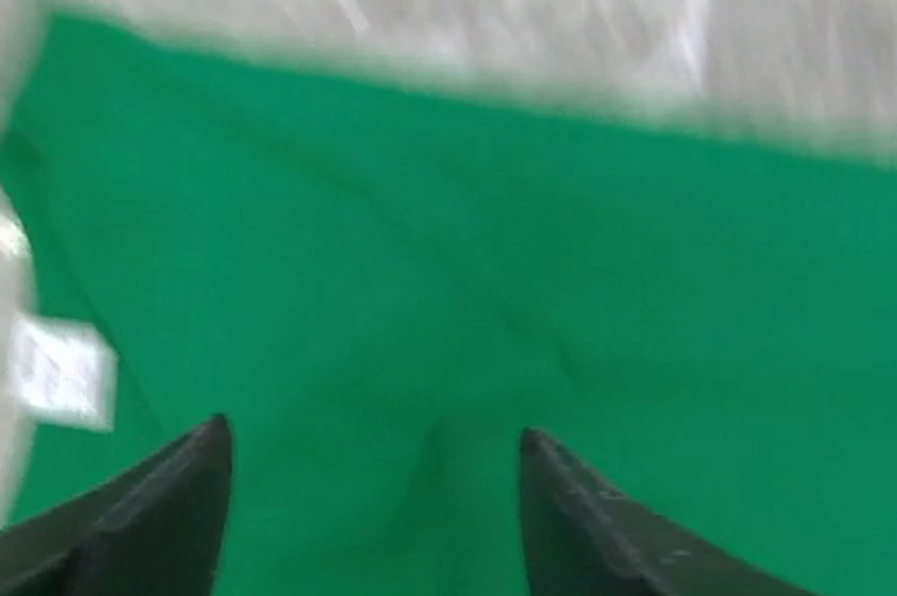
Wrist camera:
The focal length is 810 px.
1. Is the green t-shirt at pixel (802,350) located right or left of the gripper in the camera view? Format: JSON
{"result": "right"}
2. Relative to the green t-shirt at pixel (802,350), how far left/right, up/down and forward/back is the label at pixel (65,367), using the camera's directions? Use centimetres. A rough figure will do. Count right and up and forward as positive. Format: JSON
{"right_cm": -30, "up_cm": -1, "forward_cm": -4}
